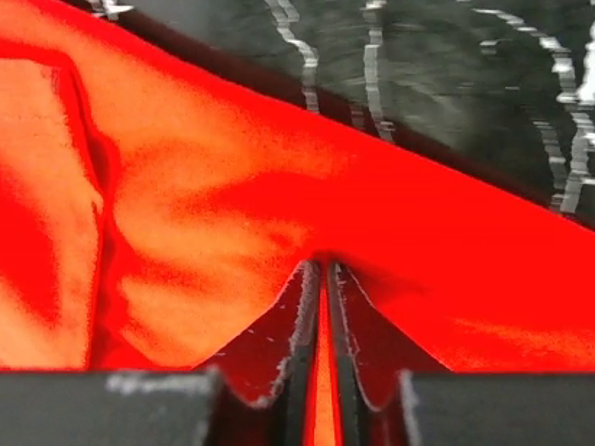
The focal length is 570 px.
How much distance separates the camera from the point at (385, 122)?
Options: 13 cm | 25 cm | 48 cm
13 cm
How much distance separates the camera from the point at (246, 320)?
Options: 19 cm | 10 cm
10 cm
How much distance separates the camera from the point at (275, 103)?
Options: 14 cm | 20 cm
14 cm
